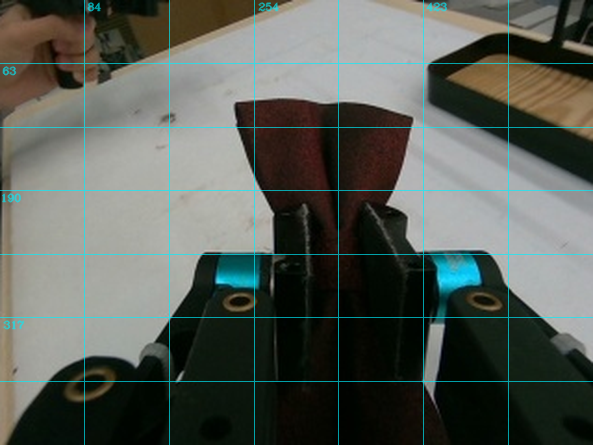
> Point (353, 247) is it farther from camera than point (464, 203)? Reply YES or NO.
NO
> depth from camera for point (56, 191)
37.5 cm
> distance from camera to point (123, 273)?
28.4 cm
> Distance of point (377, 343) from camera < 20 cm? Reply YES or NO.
YES
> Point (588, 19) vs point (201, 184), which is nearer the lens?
Point (201, 184)
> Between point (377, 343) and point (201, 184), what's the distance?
27.1 cm
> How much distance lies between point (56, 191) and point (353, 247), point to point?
36.0 cm
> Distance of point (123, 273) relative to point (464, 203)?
24.0 cm
